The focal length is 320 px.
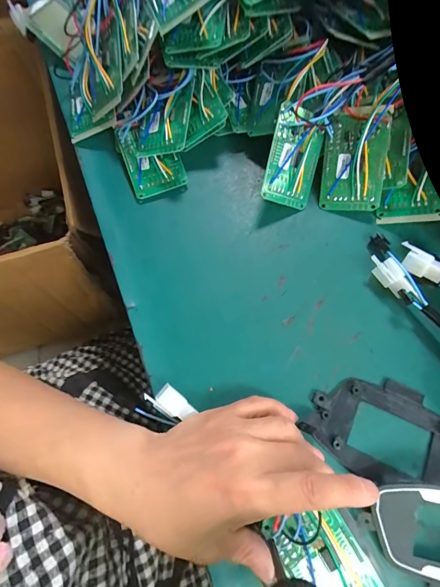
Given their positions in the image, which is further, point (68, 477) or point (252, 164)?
point (252, 164)

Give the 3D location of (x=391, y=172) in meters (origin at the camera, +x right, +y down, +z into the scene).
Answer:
(0.143, -0.100, 0.269)

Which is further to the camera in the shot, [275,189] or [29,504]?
[275,189]

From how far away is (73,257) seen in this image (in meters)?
0.397

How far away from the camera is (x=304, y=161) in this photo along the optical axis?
27.2cm

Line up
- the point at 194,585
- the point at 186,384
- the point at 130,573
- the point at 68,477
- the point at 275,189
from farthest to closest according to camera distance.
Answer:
the point at 194,585, the point at 130,573, the point at 275,189, the point at 186,384, the point at 68,477

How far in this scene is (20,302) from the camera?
443mm

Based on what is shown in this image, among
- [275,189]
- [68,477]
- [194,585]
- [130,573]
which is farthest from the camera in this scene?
[194,585]

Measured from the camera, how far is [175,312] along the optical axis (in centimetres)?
26.7

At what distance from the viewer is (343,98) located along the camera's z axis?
0.254 metres

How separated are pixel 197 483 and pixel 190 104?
28.5cm

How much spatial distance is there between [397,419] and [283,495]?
119mm

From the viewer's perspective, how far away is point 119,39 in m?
0.262

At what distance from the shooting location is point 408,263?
25.6 centimetres

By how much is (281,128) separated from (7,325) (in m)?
0.461

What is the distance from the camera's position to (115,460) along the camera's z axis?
0.640 feet

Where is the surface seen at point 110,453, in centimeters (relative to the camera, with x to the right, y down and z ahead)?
(-6.7, 9.8, 19.8)

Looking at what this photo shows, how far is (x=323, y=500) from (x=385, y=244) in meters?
0.199

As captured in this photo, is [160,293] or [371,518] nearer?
[371,518]

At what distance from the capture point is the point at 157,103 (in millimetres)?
275

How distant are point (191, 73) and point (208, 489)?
311 millimetres

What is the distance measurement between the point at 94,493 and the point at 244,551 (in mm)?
97

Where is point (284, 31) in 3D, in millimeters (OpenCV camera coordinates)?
(53, -216, 266)
